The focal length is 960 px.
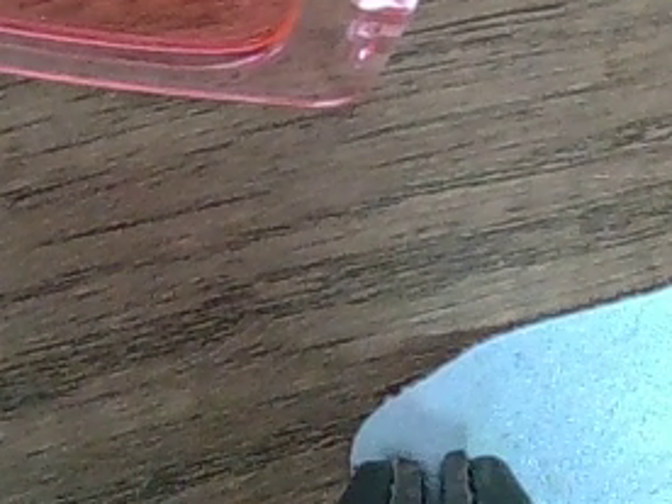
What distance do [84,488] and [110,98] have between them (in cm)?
3.9

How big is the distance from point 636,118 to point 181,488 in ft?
0.205

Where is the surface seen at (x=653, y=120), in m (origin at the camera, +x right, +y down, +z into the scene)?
(0.036, -0.015, 0.105)

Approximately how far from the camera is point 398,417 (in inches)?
4.00

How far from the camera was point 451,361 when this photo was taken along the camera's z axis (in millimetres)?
102

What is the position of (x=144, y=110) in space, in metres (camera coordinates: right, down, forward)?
(-0.019, -0.015, 0.099)

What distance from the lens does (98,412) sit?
9.9cm

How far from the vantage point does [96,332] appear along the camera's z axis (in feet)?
0.324

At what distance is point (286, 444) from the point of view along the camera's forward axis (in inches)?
3.95

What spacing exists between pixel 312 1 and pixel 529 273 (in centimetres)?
4.1

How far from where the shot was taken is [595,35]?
10.4cm

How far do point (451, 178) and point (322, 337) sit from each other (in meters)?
0.022

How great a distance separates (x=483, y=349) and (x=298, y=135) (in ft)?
0.099

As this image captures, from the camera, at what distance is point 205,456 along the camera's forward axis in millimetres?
100

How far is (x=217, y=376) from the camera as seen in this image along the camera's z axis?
100mm

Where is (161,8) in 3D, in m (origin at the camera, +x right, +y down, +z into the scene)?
(-0.018, -0.025, 0.100)

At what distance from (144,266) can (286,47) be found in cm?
2.7

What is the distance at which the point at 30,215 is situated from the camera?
0.098 m
